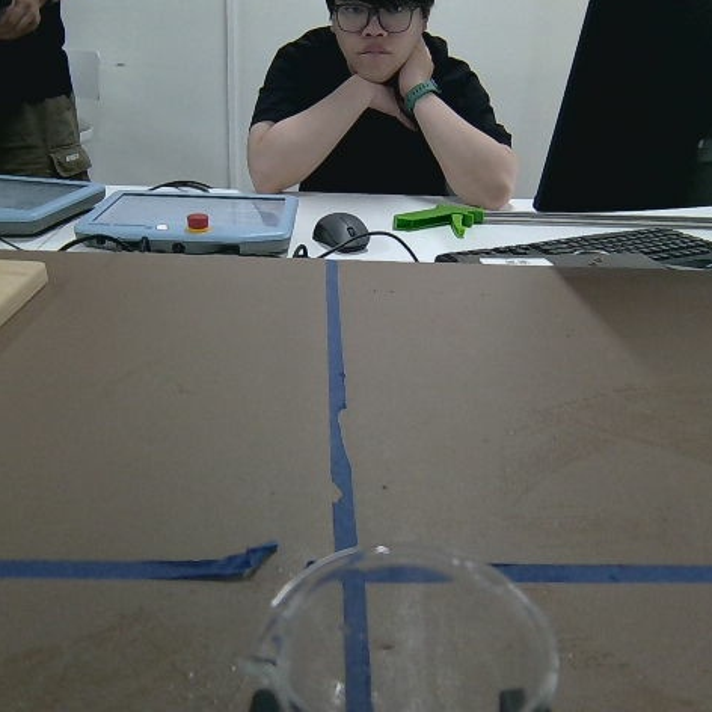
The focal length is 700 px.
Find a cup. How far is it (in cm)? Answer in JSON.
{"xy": [403, 628], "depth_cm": 26.4}
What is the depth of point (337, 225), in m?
1.013
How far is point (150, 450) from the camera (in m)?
0.364
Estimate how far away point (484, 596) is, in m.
0.281
